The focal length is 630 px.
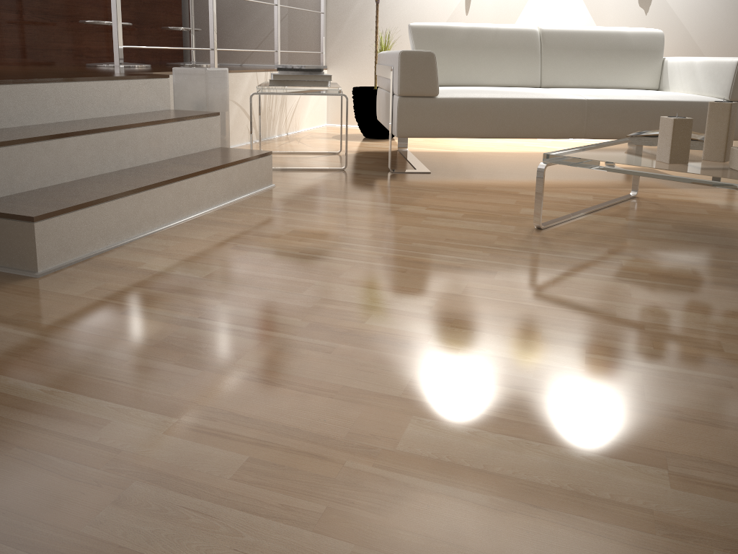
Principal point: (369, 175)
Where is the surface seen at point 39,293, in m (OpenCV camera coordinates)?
(-0.75, 0.27, 1.45)

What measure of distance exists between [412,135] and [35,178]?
157cm

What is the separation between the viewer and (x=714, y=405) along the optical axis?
40.5 inches

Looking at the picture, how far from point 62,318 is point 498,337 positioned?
0.90m

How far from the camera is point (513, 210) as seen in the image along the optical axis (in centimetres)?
233

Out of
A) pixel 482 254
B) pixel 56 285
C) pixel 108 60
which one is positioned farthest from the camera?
pixel 108 60

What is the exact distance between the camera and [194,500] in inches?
31.0

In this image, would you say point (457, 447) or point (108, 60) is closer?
point (457, 447)

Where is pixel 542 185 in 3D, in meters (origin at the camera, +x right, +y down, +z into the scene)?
(0.56, 0.03, 2.04)

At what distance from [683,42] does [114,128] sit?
357cm

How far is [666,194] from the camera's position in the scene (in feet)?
8.76

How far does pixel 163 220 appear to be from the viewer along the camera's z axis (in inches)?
78.6

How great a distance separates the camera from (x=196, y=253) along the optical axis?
175cm

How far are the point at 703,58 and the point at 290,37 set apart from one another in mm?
2984

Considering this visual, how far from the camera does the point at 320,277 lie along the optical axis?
5.20 ft

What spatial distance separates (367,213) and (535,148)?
2.02 metres

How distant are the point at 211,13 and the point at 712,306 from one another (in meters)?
2.88

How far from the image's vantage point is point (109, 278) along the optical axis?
1.55m

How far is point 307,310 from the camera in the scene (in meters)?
1.38

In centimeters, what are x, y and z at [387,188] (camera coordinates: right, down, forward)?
(8, 5, 267)

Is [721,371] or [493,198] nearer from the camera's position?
[721,371]

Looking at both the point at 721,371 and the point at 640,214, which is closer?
the point at 721,371

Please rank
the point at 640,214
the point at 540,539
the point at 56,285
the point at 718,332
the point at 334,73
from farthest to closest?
the point at 334,73 > the point at 640,214 > the point at 56,285 > the point at 718,332 > the point at 540,539
